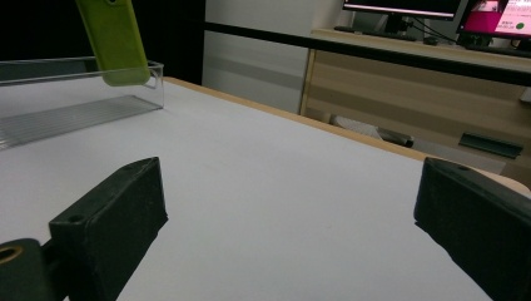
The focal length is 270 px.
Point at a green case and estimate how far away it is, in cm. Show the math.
Location: (108, 15)
Endpoints: (92, 46), (139, 34)
Apparent size = √((139 - 92)² + (46 - 34)²) = 49 px
Physical size ≈ 7.3 cm
Distance = focal length × physical size / apparent size = 270 × 7.3 / 49 = 40.2 cm
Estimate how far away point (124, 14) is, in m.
0.40
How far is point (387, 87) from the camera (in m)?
1.33
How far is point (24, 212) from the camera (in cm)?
22.2
